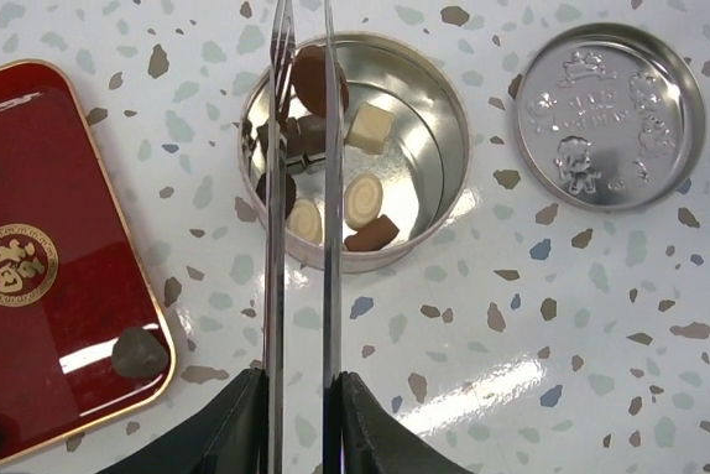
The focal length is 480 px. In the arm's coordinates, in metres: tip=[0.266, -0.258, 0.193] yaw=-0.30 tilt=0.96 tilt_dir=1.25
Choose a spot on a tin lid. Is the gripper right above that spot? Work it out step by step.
Tin lid: at (609, 112)
Going straight down, the gripper lands at: (303, 368)
Offset right in the picture ~ 0.222 m
Offset up in the picture ~ 0.185 m
Picture right, in the arm's axes = (cos(yaw), sin(yaw)) = (cos(-0.30), sin(-0.30)) = (0.955, -0.296)
Picture up, in the arm's axes = (-sin(yaw), cos(yaw)) = (0.296, 0.955)
Move = offset right * picture right + offset up * picture up = 0.222 * (0.955, -0.296) + 0.185 * (0.296, 0.955) = (0.267, 0.111) m
New position = tip + move = (0.266, -0.258) + (0.267, 0.111) = (0.533, -0.147) m
Length of the move = sqrt(0.267**2 + 0.111**2) = 0.289 m
Lined up (within 0.02 m)? 0.289 >= 0.02, so no
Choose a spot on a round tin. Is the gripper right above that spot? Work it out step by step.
Round tin: at (422, 163)
Going straight down, the gripper lands at: (303, 368)
Offset right in the picture ~ 0.082 m
Offset up in the picture ~ 0.141 m
Picture right, in the arm's axes = (cos(yaw), sin(yaw)) = (cos(-0.30), sin(-0.30)) = (0.955, -0.296)
Picture up, in the arm's axes = (-sin(yaw), cos(yaw)) = (0.296, 0.955)
Move = offset right * picture right + offset up * picture up = 0.082 * (0.955, -0.296) + 0.141 * (0.296, 0.955) = (0.120, 0.110) m
New position = tip + move = (0.266, -0.258) + (0.120, 0.110) = (0.386, -0.148) m
Length of the move = sqrt(0.120**2 + 0.110**2) = 0.163 m
Lined up (within 0.02 m)? 0.163 >= 0.02, so no
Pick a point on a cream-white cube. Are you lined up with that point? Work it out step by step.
Cream-white cube: at (372, 123)
Going straight down, the gripper lands at: (303, 368)
Offset right in the picture ~ 0.045 m
Offset up in the picture ~ 0.160 m
Picture right, in the arm's axes = (cos(yaw), sin(yaw)) = (cos(-0.30), sin(-0.30)) = (0.955, -0.296)
Picture up, in the arm's axes = (-sin(yaw), cos(yaw)) = (0.296, 0.955)
Move = offset right * picture right + offset up * picture up = 0.045 * (0.955, -0.296) + 0.160 * (0.296, 0.955) = (0.090, 0.139) m
New position = tip + move = (0.266, -0.258) + (0.090, 0.139) = (0.356, -0.119) m
Length of the move = sqrt(0.090**2 + 0.139**2) = 0.166 m
Lined up (within 0.02 m)? 0.166 >= 0.02, so no
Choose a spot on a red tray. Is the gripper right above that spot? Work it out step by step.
Red tray: at (15, 176)
Going straight down, the gripper lands at: (303, 368)
Offset right in the picture ~ -0.196 m
Offset up in the picture ~ 0.129 m
Picture right, in the arm's axes = (cos(yaw), sin(yaw)) = (cos(-0.30), sin(-0.30)) = (0.955, -0.296)
Picture up, in the arm's axes = (-sin(yaw), cos(yaw)) = (0.296, 0.955)
Move = offset right * picture right + offset up * picture up = -0.196 * (0.955, -0.296) + 0.129 * (0.296, 0.955) = (-0.149, 0.181) m
New position = tip + move = (0.266, -0.258) + (-0.149, 0.181) = (0.117, -0.077) m
Length of the move = sqrt((-0.149)**2 + 0.181**2) = 0.234 m
Lined up (within 0.02 m)? 0.234 >= 0.02, so no
